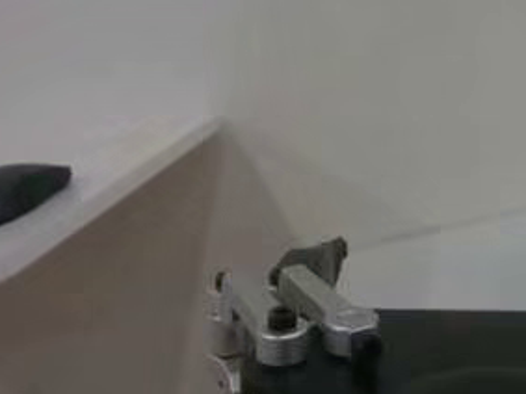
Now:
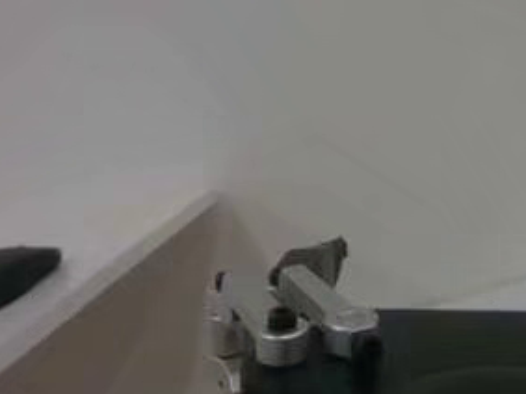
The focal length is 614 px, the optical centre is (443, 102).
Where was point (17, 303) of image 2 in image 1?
[31, 215]
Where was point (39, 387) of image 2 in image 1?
[53, 301]
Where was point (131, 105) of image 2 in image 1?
[135, 32]
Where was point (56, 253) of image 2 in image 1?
[67, 171]
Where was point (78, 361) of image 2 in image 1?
[89, 278]
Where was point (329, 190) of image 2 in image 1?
[329, 121]
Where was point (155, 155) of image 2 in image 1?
[159, 82]
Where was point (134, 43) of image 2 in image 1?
out of view
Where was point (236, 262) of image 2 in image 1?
[239, 189]
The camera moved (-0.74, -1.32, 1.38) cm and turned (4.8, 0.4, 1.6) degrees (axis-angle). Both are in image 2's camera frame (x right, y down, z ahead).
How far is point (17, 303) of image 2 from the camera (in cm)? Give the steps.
Same point in image 1: (31, 215)
Lens distortion: too large to triangulate
Depth by eye: about 46.5 cm
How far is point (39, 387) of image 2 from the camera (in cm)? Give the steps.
Same point in image 1: (53, 301)
Lens distortion: too large to triangulate
Depth by eye: about 74.3 cm
